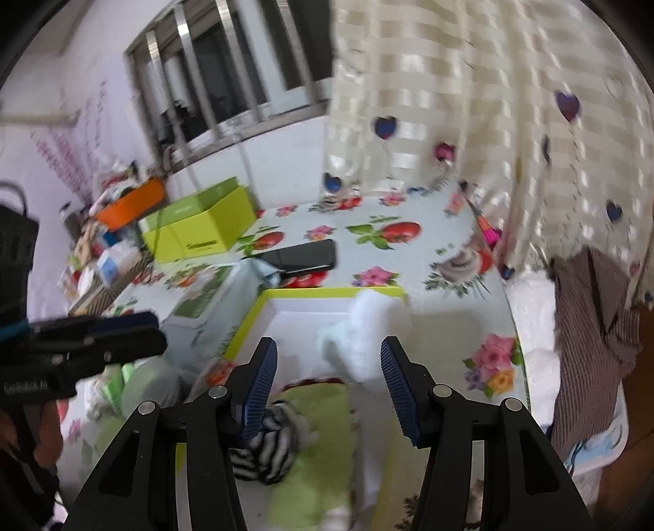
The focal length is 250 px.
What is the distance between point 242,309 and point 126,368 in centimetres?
20.0

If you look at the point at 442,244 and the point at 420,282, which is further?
the point at 442,244

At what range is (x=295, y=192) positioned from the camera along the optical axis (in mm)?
563

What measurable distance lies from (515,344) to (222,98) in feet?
2.539

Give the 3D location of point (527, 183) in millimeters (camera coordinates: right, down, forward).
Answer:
(341, -160, 302)

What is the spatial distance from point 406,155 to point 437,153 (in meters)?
0.060

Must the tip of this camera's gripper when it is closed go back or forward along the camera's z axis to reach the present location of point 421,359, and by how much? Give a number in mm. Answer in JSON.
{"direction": "forward", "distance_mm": 71}

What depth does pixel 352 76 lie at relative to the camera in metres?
0.342

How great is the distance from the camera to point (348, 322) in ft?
0.609

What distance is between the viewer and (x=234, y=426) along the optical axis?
64mm

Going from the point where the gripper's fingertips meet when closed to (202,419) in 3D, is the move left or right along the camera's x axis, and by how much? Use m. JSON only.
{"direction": "left", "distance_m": 0.038}

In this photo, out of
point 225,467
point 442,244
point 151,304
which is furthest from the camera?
point 151,304

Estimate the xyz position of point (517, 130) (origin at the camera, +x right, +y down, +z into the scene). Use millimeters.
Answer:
(337, -259, 287)

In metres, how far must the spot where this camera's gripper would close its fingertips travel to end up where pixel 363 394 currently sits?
0.086

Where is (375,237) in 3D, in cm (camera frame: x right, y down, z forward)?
(7.7, -6.3, 38.4)

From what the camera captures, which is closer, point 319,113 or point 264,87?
point 319,113

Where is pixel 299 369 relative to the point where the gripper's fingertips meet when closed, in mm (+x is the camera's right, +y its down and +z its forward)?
(-26, 48, 93)

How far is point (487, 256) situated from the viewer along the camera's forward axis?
0.726 feet

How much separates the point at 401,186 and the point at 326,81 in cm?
28.7

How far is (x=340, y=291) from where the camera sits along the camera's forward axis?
0.253 metres

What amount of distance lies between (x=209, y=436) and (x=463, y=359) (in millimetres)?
196

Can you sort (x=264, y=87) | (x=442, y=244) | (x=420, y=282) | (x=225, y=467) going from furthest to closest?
1. (x=264, y=87)
2. (x=442, y=244)
3. (x=420, y=282)
4. (x=225, y=467)

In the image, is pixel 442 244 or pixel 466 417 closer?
pixel 466 417

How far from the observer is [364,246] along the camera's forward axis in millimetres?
370

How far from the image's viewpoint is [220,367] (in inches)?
7.18

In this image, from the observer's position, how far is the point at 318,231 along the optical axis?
449 millimetres

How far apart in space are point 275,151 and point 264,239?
0.688ft
